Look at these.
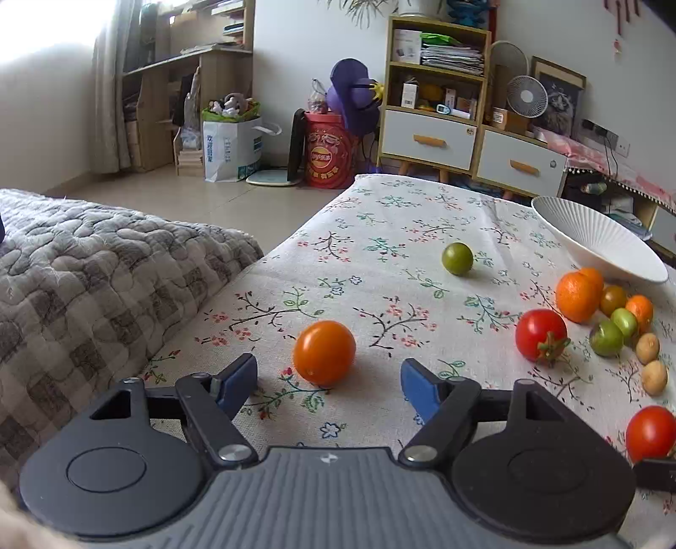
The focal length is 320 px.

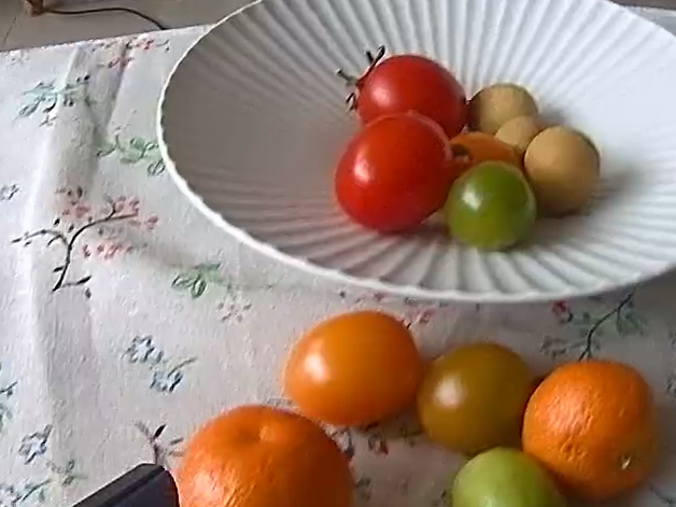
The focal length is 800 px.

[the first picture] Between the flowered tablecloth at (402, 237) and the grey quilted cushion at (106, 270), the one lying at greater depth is the flowered tablecloth.
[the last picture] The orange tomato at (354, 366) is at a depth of 21.1 centimeters.
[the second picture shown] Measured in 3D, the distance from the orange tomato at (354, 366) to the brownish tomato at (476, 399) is 3.3 centimeters.
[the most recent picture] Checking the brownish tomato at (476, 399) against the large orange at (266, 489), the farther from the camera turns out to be the brownish tomato.
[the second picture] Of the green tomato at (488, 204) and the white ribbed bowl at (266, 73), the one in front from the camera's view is the green tomato.
